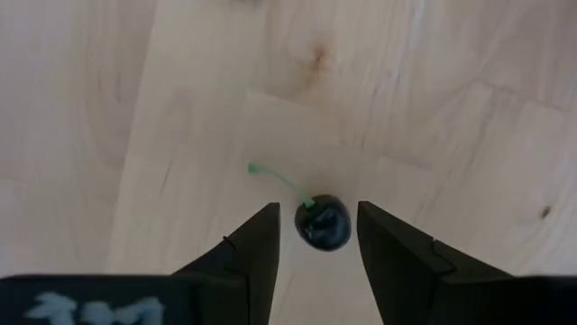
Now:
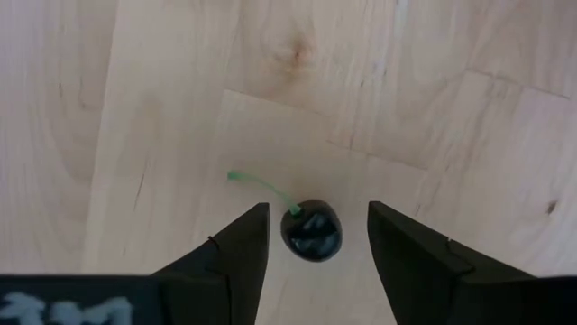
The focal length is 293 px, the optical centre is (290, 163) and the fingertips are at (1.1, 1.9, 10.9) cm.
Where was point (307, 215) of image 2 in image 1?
[320, 208]
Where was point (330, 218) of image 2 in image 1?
[341, 212]
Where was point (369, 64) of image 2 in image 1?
[383, 72]
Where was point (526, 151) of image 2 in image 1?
[525, 159]
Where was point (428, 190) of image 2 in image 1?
[432, 190]
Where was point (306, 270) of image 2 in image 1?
[317, 258]
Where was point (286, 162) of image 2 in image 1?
[302, 159]
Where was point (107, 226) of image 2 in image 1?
[134, 211]
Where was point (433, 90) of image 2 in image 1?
[441, 99]
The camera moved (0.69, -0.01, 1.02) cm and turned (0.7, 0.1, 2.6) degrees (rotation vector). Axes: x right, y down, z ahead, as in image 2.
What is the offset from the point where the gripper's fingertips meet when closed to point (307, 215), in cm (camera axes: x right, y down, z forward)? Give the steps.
Match in image 1: (320, 208)
Lens distortion: small
With the camera's turn undone = (320, 208) rotated by (-0.7, -0.1, -2.6) degrees = (322, 210)
Parallax in x = 322 - 307 = 15 px
Pixels from centre = 322 - 290 = 32 px
Depth = (focal length · move right - pixels from centre · move ahead) / parallax = (293 · 0.69 - 32 · 1.02) / 15 = (202.17 - 32.64) / 15 = 169.53 / 15 = 11.3 cm
Right of the camera = (x - centre x) · depth / focal length = (307 - 290) · 11.3 / 293 = 0.7 cm
Down from the camera = (y - centre y) · depth / focal length = (215 - 163) · 11.3 / 293 = 2.0 cm
From the fingertips = (right, down, depth) - fingertips = (0.7, 2.0, 11.3) - (1.1, 1.9, 10.9) = (-0.4, 0.1, 0.4) cm
Would closing now pinch that exact spot? yes
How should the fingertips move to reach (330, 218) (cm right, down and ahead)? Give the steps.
Match in image 1: (341, 212)
Lens distortion: small
With the camera's turn undone = (341, 212) rotated by (-0.7, -0.1, -2.6) degrees = (343, 213)
Parallax in x = 343 - 330 = 13 px
Pixels from centre = 343 - 290 = 53 px
Depth = (focal length · move right - pixels from centre · move ahead) / parallax = (293 · 0.69 - 53 · 1.02) / 13 = (202.17 - 54.06) / 13 = 148.11 / 13 = 11.4 cm
Right of the camera = (x - centre x) · depth / focal length = (330 - 290) · 11.4 / 293 = 1.6 cm
Down from the camera = (y - centre y) · depth / focal length = (218 - 163) · 11.4 / 293 = 2.1 cm
From the fingertips = (right, down, depth) - fingertips = (1.6, 2.1, 11.4) - (1.1, 1.9, 10.9) = (0.5, 0.2, 0.5) cm
Would closing now pinch that exact spot? yes
